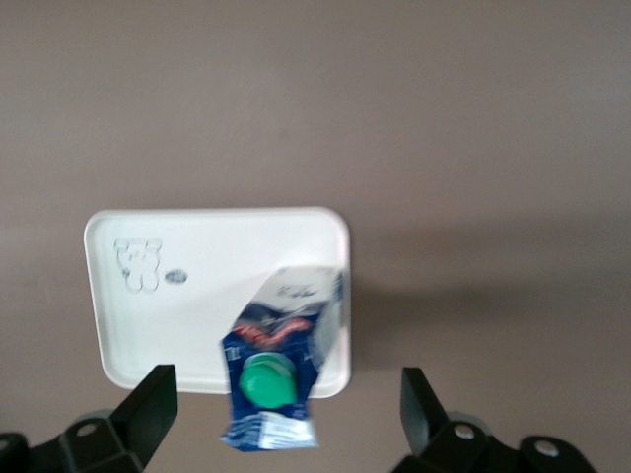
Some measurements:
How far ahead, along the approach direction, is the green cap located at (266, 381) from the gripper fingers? 0.059 metres
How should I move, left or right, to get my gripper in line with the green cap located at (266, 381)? Left
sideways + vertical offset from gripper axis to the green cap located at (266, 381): Left by 0.019 metres, down by 0.033 metres
